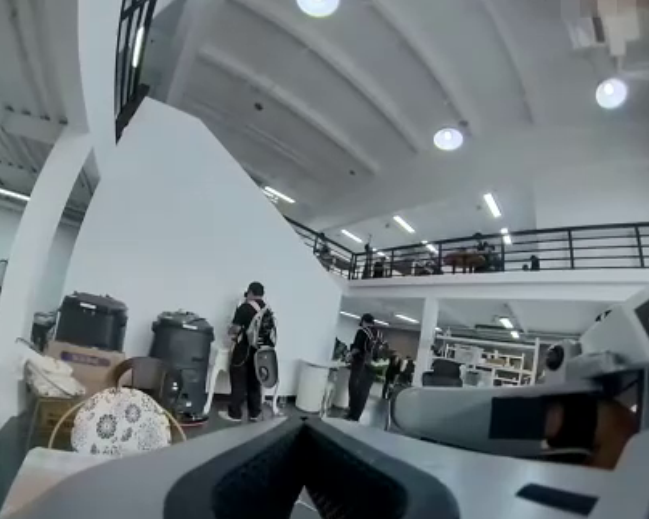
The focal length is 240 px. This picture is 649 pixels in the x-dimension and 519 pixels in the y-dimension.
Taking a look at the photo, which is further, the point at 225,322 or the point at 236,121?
the point at 236,121

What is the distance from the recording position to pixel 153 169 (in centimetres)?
247.3

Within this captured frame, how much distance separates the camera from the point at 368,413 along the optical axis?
3.484 meters

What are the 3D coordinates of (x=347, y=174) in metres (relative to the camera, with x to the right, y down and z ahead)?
(0.717, -2.573, 7.327)

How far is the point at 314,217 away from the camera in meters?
8.698

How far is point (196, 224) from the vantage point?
277.2cm

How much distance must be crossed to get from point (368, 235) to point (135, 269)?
7.901 meters

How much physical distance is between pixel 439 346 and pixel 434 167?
14.745 ft

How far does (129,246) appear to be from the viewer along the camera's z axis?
2200 mm

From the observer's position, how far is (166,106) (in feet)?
8.668

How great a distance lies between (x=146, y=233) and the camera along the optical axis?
2.352m

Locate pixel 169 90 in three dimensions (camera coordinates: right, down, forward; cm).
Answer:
(-280.6, -337.2, 374.9)

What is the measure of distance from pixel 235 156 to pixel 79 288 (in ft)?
20.609

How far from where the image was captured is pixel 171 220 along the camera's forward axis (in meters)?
2.561

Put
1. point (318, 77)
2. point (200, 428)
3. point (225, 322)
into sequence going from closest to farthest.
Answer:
point (200, 428), point (225, 322), point (318, 77)

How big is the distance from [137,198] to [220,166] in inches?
46.64

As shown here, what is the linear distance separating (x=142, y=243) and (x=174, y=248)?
0.373m

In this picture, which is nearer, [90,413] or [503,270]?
[90,413]

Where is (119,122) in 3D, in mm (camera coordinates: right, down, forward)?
(-2371, -1777, 2217)

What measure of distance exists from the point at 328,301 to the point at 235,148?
18.059 ft

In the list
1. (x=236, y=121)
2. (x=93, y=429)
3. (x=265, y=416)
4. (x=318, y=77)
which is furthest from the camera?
(x=236, y=121)

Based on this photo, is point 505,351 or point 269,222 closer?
point 269,222

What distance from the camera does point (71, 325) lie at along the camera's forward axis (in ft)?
4.111
